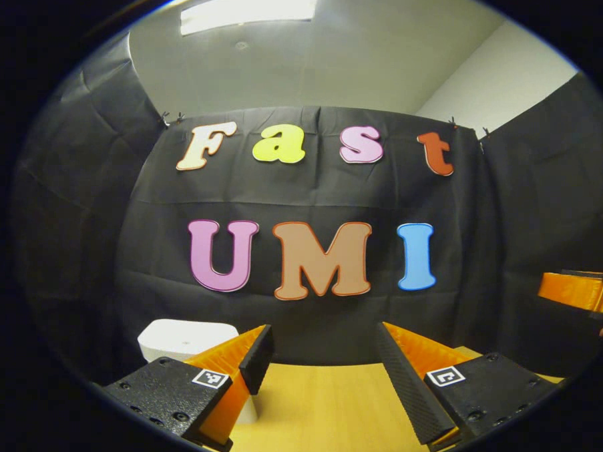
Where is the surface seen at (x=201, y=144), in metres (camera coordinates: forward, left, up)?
(0.888, 0.504, 0.447)

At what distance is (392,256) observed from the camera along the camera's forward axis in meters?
0.670

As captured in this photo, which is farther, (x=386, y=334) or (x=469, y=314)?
(x=469, y=314)

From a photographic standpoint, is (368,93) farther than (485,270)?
Yes

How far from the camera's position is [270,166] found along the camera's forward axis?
812 mm

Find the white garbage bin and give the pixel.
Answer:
(185, 338)

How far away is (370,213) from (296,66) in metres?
1.761

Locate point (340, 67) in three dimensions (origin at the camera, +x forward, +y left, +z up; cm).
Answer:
(135.2, -28.5, 160.3)

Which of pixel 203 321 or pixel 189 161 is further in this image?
pixel 189 161

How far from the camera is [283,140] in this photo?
84.7 centimetres

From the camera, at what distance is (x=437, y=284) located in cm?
61.5

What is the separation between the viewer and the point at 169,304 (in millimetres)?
688

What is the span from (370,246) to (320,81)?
1854 mm

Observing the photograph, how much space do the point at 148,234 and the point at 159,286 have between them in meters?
0.258

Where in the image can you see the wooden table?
(326, 404)

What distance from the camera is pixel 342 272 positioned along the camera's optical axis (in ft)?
2.220

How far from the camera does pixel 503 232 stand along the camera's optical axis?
1.673 ft

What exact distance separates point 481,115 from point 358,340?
63.53 inches

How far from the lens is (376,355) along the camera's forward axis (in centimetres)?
61.1
